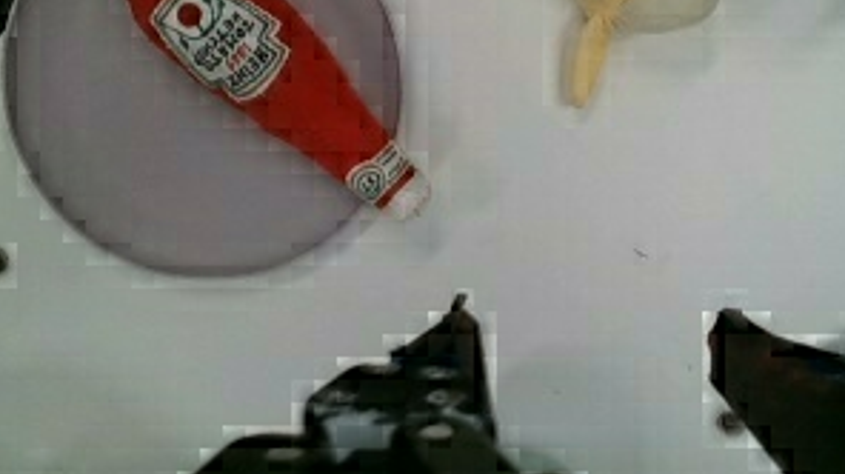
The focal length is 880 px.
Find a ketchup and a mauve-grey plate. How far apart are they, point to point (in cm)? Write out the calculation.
Ketchup: at (212, 15), depth: about 50.7 cm
Mauve-grey plate: at (161, 175), depth: about 54.1 cm
Gap in the image plane: about 10.0 cm
Depth gap = 54.1 - 50.7 = 3.4 cm
Distance = sqrt(gap in the image plane^2 + depth gap^2) = sqrt(10.0^2 + 3.4^2) = 10.6 cm
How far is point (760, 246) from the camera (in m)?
0.570
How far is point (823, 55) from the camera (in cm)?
57.3
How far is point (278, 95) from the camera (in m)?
0.513
